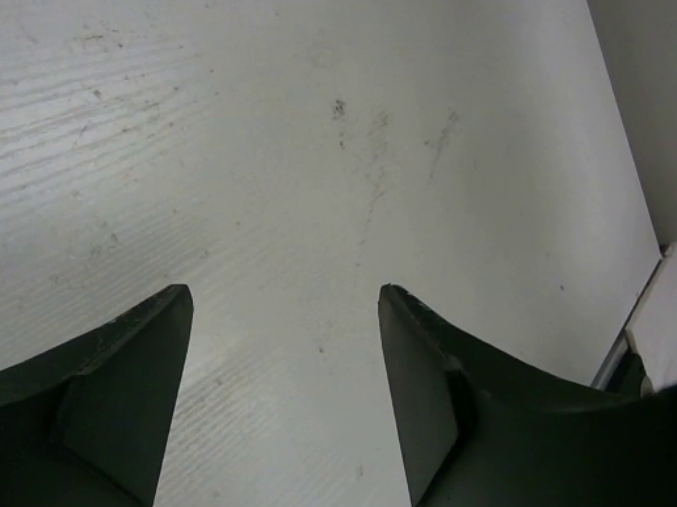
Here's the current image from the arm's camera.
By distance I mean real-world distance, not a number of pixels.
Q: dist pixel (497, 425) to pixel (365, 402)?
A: 19.0 centimetres.
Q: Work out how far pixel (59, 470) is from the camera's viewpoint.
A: 7.0 centimetres.
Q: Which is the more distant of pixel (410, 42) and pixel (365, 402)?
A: Pixel (410, 42).
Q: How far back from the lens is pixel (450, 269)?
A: 30.2 centimetres.
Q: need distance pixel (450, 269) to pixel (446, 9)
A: 16.5 centimetres.
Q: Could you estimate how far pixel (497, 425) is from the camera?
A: 6.2 centimetres.
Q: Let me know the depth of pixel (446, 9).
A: 32.4 centimetres.
